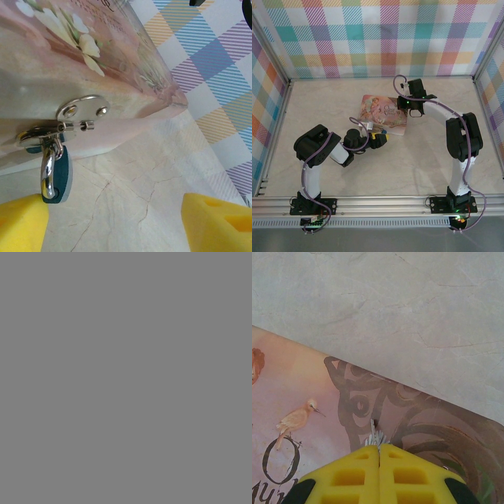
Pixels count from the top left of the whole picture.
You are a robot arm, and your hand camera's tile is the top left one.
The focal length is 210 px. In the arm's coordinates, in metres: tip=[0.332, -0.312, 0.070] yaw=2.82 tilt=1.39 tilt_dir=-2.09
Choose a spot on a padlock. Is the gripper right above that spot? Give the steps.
Padlock: pixel (57, 176)
Going straight down, the gripper lands at: (49, 235)
Offset right in the picture ≈ -0.028 m (measured in the arm's xy plane; from this camera angle, the point appears right of the landing spot)
Offset up in the picture ≈ 0.004 m
Picture right, in the arm's axes = (cos(yaw), sin(yaw)) = (cos(2.82), sin(2.82)) = (-0.949, 0.316)
Picture up, in the arm's axes = (-sin(yaw), cos(yaw)) = (-0.316, -0.949)
Move = offset right × picture right + offset up × picture up = -0.028 × (-0.949, 0.316) + 0.004 × (-0.316, -0.949) = (0.025, -0.013) m
Target = tip + move = (0.332, -0.312) + (0.025, -0.013) = (0.357, -0.325) m
Length of the move = √(0.025² + (-0.013)²) = 0.028 m
Lined up (within 0.02 m)? 0.028 ≥ 0.02, so no
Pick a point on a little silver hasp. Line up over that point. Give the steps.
Little silver hasp: pixel (82, 111)
Going straight down, the gripper lands at: (49, 235)
Offset right in the picture ≈ -0.041 m (measured in the arm's xy plane; from this camera angle, the point appears right of the landing spot)
Offset up in the picture ≈ 0.009 m
Picture right, in the arm's axes = (cos(yaw), sin(yaw)) = (cos(2.82), sin(2.82)) = (-0.949, 0.316)
Picture up, in the arm's axes = (-sin(yaw), cos(yaw)) = (-0.316, -0.949)
Move = offset right × picture right + offset up × picture up = -0.041 × (-0.949, 0.316) + 0.009 × (-0.316, -0.949) = (0.036, -0.021) m
Target = tip + move = (0.332, -0.312) + (0.036, -0.021) = (0.368, -0.333) m
Length of the move = √(0.036² + (-0.021)²) = 0.042 m
Lined up to begin with (within 0.02 m)? 0.042 ≥ 0.02, so no
